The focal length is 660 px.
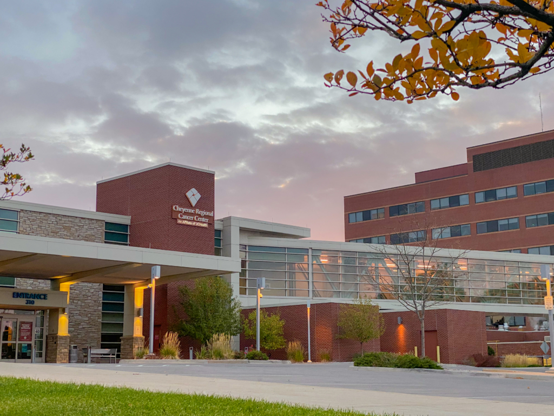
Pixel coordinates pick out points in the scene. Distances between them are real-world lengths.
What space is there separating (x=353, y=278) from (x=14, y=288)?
23.5 metres

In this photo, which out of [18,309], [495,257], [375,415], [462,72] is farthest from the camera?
[495,257]

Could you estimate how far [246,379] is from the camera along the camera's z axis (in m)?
16.7

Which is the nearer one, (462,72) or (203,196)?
(462,72)

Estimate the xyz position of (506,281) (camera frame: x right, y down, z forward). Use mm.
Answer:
(19133, 6122, 54906)

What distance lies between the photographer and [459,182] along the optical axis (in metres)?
72.2

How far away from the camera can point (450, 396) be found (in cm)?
1330

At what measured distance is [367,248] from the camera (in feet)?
160

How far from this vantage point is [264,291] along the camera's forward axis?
45000mm

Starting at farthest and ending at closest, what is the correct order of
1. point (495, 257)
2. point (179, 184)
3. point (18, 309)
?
point (495, 257) > point (179, 184) > point (18, 309)

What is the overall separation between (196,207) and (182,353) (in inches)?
352

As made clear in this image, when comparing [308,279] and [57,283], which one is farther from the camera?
[308,279]

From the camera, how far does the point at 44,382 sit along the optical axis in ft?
40.9

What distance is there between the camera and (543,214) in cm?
6488

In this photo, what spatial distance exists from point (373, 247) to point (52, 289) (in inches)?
908

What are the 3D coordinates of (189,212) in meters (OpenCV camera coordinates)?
(-5.42, 0.25, 40.50)

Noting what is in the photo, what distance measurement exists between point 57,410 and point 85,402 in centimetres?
74

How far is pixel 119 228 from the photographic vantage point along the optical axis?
4094 cm

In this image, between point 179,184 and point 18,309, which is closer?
point 18,309

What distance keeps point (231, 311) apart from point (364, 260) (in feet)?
45.5

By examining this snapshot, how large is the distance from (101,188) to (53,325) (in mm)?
12445

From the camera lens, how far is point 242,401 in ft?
31.8

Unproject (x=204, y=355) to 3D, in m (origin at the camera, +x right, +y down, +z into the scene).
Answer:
(-3.53, 7.15, 31.91)
